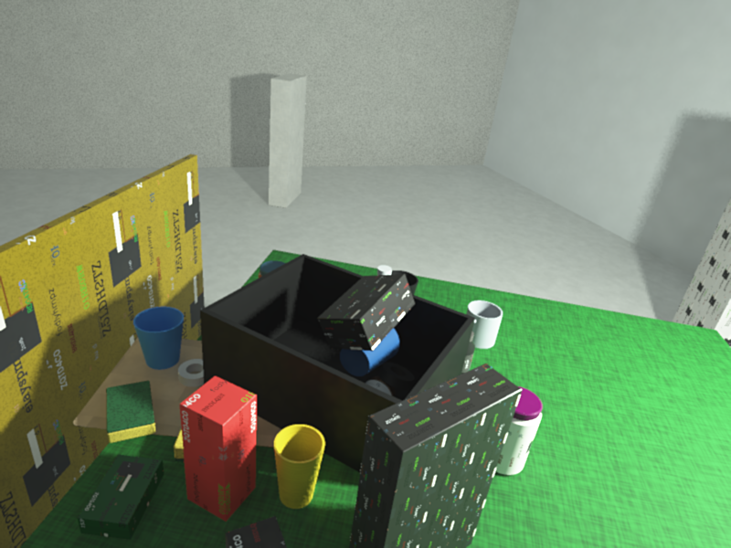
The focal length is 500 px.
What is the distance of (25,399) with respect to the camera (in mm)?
934

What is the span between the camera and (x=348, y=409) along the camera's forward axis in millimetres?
771

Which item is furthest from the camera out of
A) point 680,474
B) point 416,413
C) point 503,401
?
point 680,474

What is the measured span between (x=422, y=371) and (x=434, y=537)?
1.429 feet

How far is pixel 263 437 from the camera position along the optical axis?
85.4 centimetres

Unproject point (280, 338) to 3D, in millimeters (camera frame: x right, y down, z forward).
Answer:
(-185, 141, 1103)

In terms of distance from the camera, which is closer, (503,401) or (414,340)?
(503,401)

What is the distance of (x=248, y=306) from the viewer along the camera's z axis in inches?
38.37

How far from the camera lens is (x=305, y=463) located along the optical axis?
687 millimetres

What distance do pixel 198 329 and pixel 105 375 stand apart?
0.474 metres

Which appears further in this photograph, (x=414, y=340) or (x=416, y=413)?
(x=414, y=340)

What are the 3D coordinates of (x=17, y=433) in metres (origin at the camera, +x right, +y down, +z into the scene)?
(-0.644, 0.295, 0.932)

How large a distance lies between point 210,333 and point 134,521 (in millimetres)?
306

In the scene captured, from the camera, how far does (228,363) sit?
88.3cm

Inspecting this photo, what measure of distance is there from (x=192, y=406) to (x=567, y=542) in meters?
0.577

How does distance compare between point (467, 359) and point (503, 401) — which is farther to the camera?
point (467, 359)

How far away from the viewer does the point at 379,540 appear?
559 millimetres

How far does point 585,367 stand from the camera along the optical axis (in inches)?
44.80

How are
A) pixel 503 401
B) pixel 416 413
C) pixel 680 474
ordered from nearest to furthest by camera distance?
pixel 416 413
pixel 503 401
pixel 680 474

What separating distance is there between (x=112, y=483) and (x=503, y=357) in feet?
2.632

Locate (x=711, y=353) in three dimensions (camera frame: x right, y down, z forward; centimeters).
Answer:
(86.1, 19.7, 125.1)

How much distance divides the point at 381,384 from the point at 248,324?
0.291 m

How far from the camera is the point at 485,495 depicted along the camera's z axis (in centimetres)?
67.2
